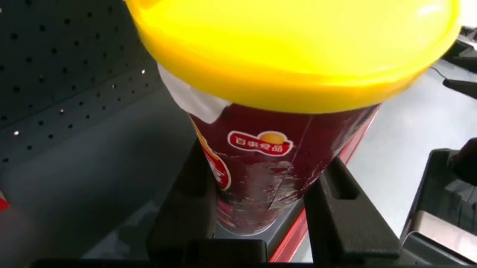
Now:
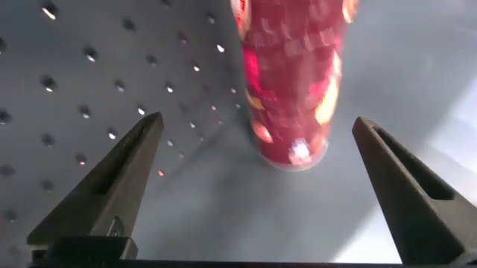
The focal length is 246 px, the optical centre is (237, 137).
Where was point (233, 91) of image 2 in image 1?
[144, 74]
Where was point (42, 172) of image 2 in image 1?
[18, 78]
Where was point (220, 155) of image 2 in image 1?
[131, 113]
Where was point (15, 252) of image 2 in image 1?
out of view
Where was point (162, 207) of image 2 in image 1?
[85, 136]
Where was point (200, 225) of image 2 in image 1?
[112, 146]
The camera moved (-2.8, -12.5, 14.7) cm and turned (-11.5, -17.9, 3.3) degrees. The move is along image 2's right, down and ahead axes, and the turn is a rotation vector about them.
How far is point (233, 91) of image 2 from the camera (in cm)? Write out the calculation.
Match in image 1: (144, 74)
Lens distortion: small
Without the rotation = (144, 74) rotated by (11.5, 17.9, -3.3) degrees = (217, 27)
Shift in y = 27 - 91 = -64 px
Pixels from centre = 27 - 137 = -110 px
Depth = (focal length · move down - pixels from centre · move ahead) / shift = (246 · (-12.5) - (-110) · 14.7) / (-64) = (-3075 - (-1617)) / (-64) = -1458 / (-64) = 22.8 cm
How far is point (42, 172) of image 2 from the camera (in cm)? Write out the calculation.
Match in image 1: (18, 78)
Lens distortion: small
Without the rotation = (18, 78) rotated by (11.5, 17.9, -3.3) degrees = (117, 49)
Shift in y = 49 - 172 = -123 px
Pixels from centre = 49 - 137 = -88 px
Depth = (focal length · move down - pixels from centre · move ahead) / shift = (246 · (-12.5) - (-88) · 14.7) / (-123) = (-3075 - (-1293.6)) / (-123) = -1781.4 / (-123) = 14.5 cm
